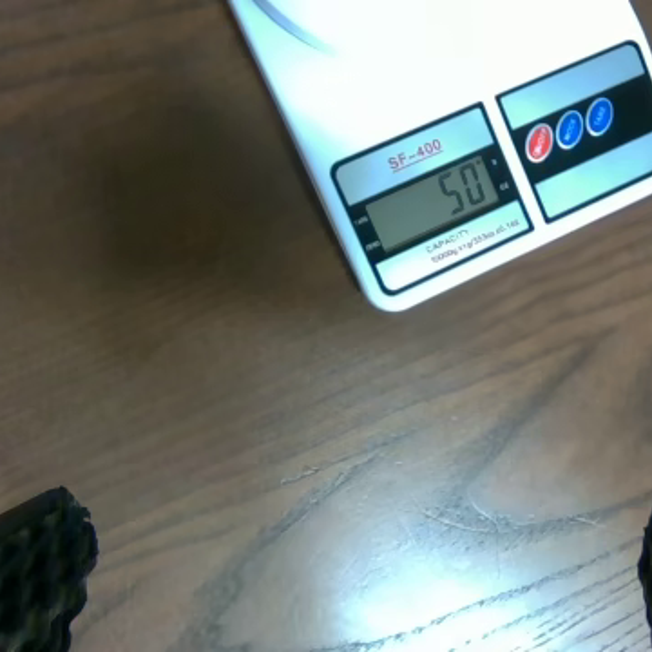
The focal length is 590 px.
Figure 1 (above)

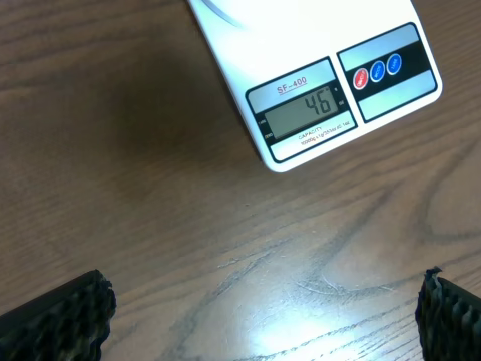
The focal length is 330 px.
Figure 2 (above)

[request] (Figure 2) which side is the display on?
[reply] right
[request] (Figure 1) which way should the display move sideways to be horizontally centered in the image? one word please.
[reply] left
